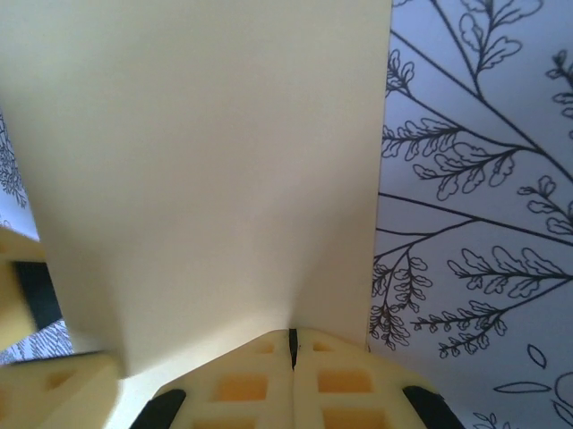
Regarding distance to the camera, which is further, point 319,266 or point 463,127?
point 319,266

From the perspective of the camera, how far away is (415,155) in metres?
0.064

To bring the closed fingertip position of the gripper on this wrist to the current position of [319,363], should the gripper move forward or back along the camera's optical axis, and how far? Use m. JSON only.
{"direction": "back", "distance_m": 0.022}

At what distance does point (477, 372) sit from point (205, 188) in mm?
74

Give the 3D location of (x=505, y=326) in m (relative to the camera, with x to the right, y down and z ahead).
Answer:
(0.041, 0.021, 0.066)

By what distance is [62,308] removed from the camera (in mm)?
120

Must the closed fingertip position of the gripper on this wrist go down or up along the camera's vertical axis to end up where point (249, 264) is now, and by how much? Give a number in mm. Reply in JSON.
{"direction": "up", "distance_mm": 23}

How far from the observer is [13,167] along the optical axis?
0.479ft

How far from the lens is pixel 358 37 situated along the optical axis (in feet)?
0.205

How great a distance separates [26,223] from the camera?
158mm

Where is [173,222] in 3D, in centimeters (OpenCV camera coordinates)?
(-3.3, 0.3, 10.0)

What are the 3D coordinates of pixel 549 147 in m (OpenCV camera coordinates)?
(0.041, -0.011, 0.054)

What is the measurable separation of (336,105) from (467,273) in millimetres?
41

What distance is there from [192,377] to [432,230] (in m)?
0.054

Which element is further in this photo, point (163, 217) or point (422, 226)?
point (163, 217)

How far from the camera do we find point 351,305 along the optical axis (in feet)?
0.266

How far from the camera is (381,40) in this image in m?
0.061

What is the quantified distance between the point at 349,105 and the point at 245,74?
24mm

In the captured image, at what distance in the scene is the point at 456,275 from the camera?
2.66 inches

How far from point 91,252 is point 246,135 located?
3.10 inches

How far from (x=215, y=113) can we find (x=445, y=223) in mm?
55

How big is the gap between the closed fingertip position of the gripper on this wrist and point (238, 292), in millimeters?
21

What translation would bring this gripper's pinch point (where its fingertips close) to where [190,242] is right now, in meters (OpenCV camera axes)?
(-0.029, -0.028, 0.006)

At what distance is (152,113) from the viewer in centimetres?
9.1
